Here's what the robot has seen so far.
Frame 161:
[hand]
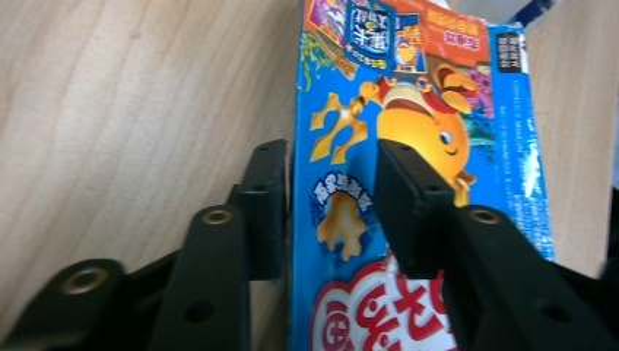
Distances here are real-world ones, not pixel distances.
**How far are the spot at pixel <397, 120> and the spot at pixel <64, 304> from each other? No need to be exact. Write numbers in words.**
Four inches.

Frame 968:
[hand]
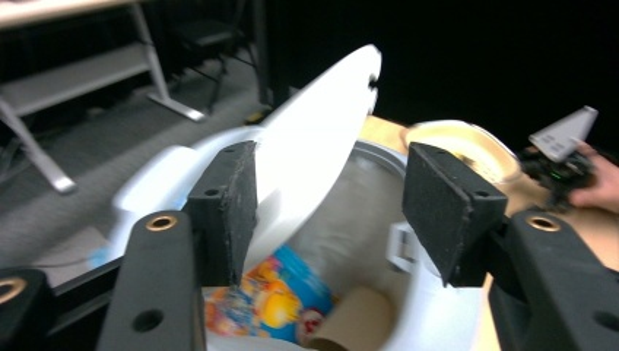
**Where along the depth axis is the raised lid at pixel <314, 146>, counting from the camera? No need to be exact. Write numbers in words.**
Five inches.

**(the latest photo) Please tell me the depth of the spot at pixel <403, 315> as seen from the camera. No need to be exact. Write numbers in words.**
Six inches.

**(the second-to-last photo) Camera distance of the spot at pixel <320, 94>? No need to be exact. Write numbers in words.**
Five inches.

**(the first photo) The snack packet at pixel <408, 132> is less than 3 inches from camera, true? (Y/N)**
N.

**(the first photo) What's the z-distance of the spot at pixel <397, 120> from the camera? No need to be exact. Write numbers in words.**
Five inches.

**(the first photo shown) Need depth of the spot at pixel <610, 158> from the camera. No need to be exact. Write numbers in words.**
Seven inches.

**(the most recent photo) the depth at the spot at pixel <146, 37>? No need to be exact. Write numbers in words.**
Seventy-two inches.

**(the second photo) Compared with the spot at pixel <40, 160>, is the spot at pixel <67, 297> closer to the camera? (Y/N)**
Y.

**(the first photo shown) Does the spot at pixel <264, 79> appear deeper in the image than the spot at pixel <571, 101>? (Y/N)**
N.

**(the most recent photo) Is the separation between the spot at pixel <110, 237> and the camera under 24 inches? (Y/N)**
N.

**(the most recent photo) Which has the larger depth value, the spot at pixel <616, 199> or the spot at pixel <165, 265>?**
The spot at pixel <616, 199>.

